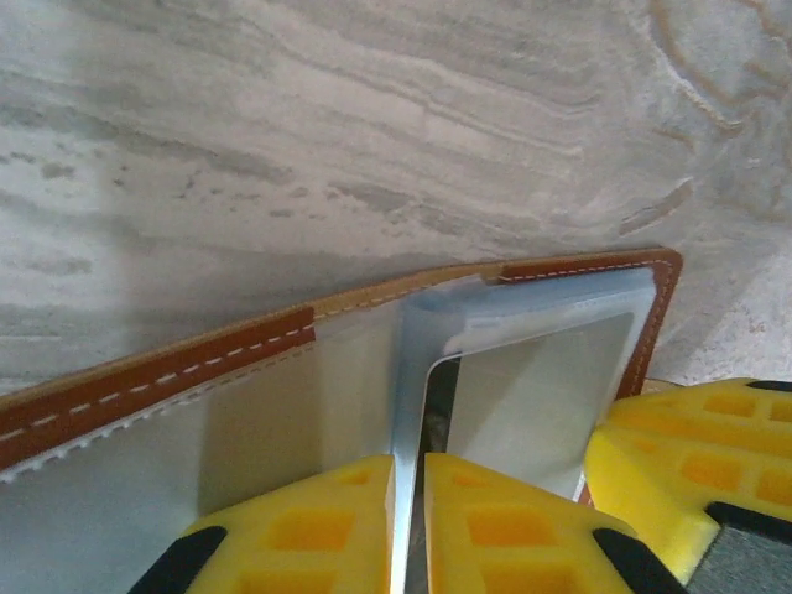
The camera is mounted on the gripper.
Relative to where the hand is now, is the pale card located at (532, 397) left or right?
Answer: Should be right.
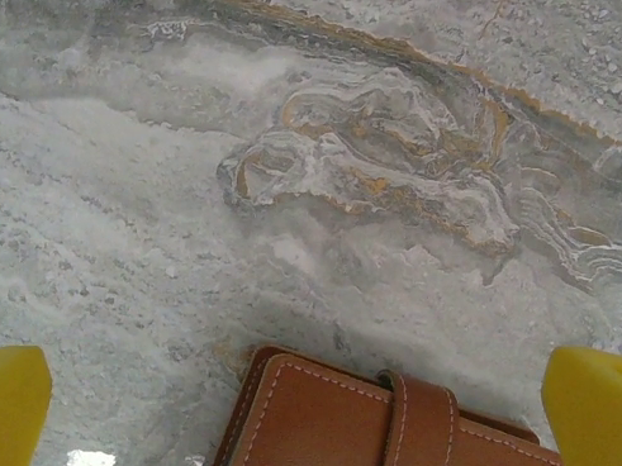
Relative to where the hand is now, is the card holder located at (384, 441) left or right?
Answer: Should be right.
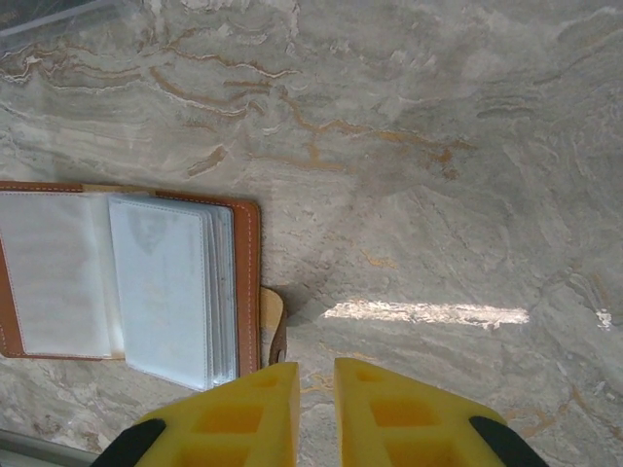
Relative to where the hand is now, is the card holder located at (165, 282) left or right?
Answer: Should be left.
